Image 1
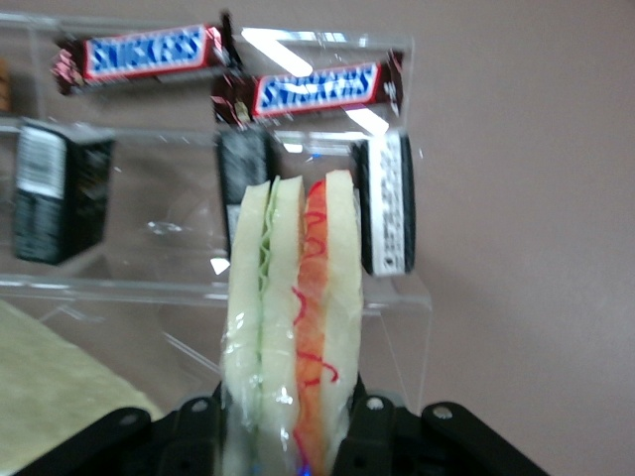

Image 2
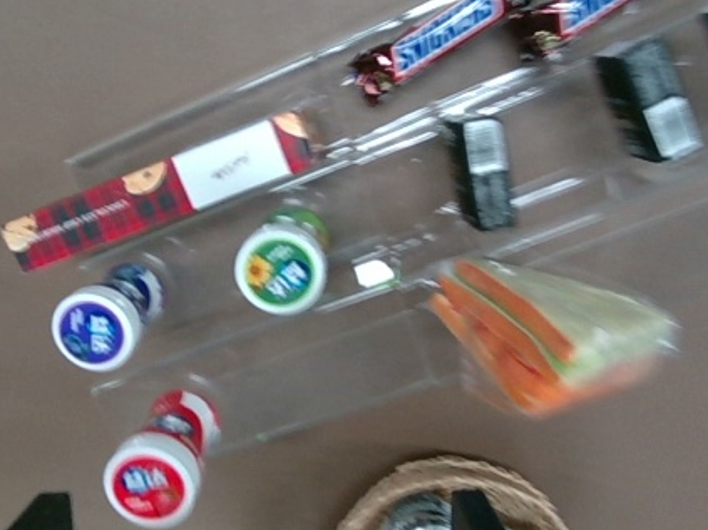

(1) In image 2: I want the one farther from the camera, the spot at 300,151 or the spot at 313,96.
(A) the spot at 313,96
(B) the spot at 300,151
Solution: A
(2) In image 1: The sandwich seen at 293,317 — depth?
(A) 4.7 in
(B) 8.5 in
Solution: A
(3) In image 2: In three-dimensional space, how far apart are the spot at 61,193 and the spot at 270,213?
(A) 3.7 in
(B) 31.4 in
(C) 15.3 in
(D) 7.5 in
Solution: D
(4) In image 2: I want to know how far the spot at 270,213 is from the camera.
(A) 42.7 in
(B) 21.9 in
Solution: B
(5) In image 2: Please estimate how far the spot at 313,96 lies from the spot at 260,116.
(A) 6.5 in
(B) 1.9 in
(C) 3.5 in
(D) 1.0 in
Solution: B
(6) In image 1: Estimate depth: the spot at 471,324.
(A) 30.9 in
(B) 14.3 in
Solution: B
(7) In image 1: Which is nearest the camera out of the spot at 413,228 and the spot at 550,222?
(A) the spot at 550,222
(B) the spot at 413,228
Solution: B
